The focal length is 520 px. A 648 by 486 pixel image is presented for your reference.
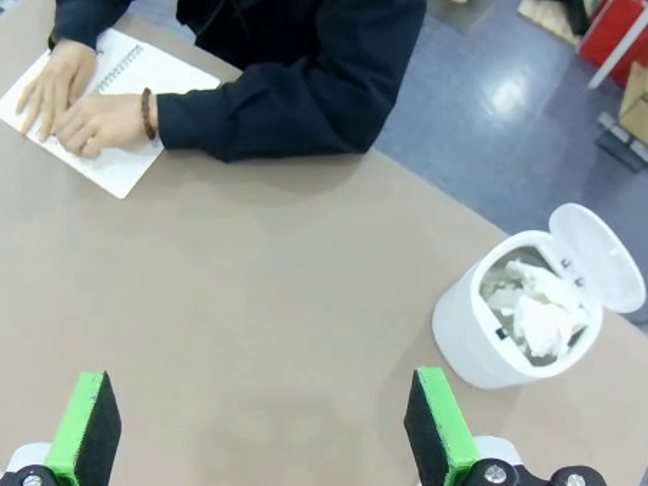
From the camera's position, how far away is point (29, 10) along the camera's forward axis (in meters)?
0.710

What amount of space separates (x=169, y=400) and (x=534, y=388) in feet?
1.376

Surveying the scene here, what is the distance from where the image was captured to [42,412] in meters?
0.510

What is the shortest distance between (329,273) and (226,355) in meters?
0.149

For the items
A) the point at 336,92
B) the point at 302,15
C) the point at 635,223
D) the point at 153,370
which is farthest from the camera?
the point at 635,223

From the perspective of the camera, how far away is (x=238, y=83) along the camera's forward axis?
58.8cm

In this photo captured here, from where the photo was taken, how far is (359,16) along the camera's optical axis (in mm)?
550

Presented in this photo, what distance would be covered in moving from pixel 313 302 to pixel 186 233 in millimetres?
170

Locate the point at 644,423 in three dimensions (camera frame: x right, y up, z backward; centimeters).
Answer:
(41.9, -23.1, -55.8)

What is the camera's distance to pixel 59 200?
0.599m

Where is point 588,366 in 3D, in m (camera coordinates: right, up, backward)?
(0.332, -0.152, -0.580)

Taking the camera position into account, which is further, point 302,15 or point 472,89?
point 472,89

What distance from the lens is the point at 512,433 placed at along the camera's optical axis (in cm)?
54.5

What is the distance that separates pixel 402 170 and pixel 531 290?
0.798 ft

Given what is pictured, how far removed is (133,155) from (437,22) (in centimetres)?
165.8

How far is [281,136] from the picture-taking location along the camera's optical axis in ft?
1.937

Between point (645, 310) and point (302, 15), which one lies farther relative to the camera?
point (645, 310)

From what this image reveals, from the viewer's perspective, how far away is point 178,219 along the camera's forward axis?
0.602 m

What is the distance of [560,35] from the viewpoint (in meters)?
1.959

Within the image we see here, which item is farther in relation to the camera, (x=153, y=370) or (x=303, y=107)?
(x=303, y=107)

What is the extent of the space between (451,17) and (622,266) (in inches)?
72.21

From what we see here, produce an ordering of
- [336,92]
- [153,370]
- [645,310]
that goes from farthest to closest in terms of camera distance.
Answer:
[645,310], [336,92], [153,370]

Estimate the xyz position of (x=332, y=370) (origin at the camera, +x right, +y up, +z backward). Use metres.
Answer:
(0.010, -0.140, -0.556)
